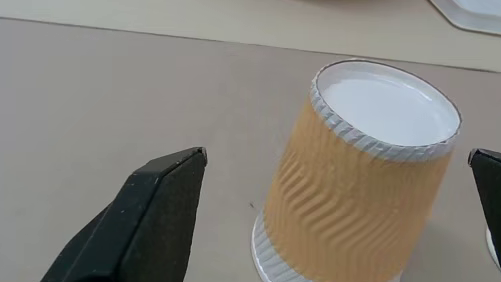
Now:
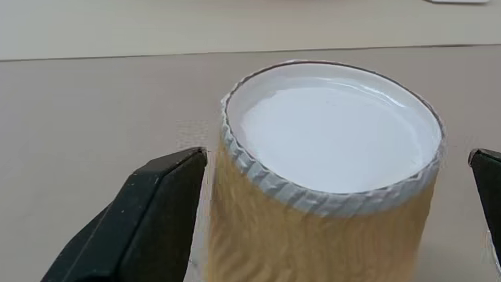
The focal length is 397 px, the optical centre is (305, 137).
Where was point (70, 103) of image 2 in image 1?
[148, 70]
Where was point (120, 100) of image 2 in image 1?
[188, 74]
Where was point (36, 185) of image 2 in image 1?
[124, 130]
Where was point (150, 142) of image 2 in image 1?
[214, 111]
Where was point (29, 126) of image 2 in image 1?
[116, 83]
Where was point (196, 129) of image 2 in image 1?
[251, 106]
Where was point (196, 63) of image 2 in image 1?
[251, 52]
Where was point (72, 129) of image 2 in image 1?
[150, 91]
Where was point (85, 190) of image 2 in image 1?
[163, 139]
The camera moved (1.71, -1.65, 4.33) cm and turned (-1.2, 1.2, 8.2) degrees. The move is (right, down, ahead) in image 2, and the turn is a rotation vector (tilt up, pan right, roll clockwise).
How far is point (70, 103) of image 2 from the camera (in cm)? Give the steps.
Same point in image 1: (148, 70)
Lens distortion: small
Corrected for the turn = (148, 70) rotated by (1.2, -1.2, -8.2) degrees = (129, 85)
Parallax in x = 129 - 70 = 59 px
Pixels from centre = 129 - 305 = -176 px
Depth = (focal length * move right - pixels from centre * move ahead) / parallax = (397 * 1.71 - (-176) * 4.33) / 59 = (678.87 - (-762.08)) / 59 = 1440.95 / 59 = 24.4 cm
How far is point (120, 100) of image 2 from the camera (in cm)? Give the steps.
Same point in image 1: (188, 74)
Lens distortion: small
Corrected for the turn = (188, 74) rotated by (1.2, -1.2, -8.2) degrees = (170, 83)
Parallax in x = 170 - 120 = 50 px
Pixels from centre = 170 - 305 = -135 px
Depth = (focal length * move right - pixels from centre * move ahead) / parallax = (397 * 1.71 - (-135) * 4.33) / 50 = (678.87 - (-584.55)) / 50 = 1263.42 / 50 = 25.3 cm
